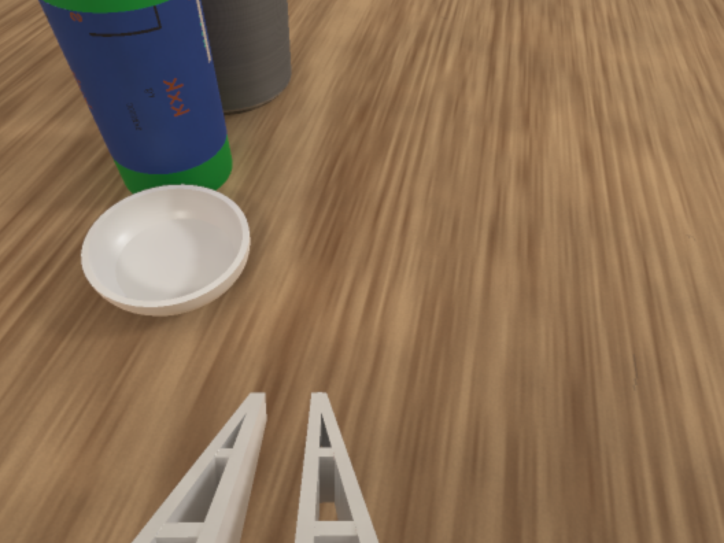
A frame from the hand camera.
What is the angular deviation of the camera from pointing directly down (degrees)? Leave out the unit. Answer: 38
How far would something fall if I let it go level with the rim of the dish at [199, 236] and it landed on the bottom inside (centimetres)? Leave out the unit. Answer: 1
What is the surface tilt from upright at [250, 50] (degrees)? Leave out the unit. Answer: 0
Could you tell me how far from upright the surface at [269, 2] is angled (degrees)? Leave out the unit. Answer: 0
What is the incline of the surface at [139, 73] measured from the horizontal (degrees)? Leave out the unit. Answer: 90
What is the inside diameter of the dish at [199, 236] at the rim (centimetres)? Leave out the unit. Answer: 5
